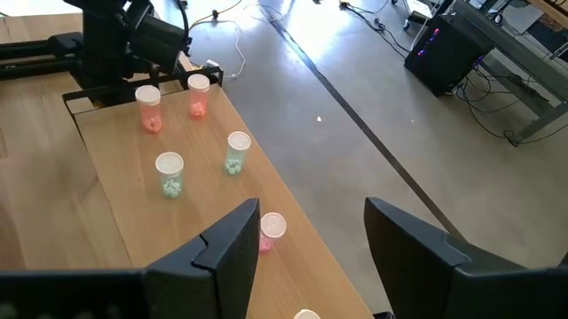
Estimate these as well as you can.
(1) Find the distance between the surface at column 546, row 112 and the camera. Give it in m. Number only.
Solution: 2.40
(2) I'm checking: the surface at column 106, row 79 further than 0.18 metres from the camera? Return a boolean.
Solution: true
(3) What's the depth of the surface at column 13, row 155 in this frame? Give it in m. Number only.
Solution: 0.45
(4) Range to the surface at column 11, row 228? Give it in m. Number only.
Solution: 0.40
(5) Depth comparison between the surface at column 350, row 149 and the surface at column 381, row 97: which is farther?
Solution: surface at column 381, row 97
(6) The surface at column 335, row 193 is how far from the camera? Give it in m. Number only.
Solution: 1.66
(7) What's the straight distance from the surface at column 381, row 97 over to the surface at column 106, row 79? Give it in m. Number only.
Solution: 2.18
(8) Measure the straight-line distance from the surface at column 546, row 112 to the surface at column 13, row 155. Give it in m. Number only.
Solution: 3.27
